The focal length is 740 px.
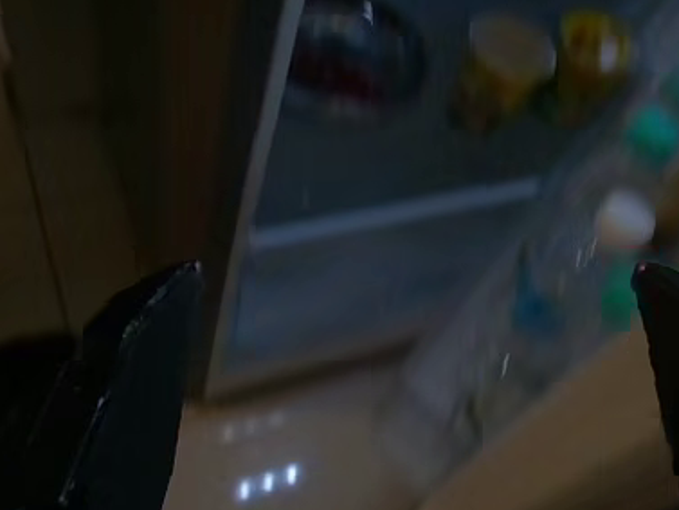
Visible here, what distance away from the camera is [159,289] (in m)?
0.097

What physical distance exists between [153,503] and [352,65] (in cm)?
61.7

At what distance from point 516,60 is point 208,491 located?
55.6cm

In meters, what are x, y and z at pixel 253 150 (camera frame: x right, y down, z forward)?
(-0.057, -0.070, 0.482)

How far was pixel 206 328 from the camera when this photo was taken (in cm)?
68.1

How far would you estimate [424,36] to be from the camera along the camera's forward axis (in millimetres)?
661

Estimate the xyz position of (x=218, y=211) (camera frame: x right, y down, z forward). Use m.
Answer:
(-0.088, -0.033, 0.536)

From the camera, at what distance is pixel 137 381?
0.084m

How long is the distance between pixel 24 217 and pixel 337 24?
49.9 centimetres

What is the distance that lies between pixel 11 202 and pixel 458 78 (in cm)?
58.1

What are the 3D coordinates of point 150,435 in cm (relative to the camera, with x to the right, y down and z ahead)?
(-2.2, 2.1, 8.9)

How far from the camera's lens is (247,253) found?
0.615 m

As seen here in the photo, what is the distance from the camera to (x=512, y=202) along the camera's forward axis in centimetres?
76.5

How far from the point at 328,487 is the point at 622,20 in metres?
0.593

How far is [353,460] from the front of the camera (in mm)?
859

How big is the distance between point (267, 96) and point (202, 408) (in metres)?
0.501

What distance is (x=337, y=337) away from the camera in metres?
0.848

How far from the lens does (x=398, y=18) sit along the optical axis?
2.106 feet
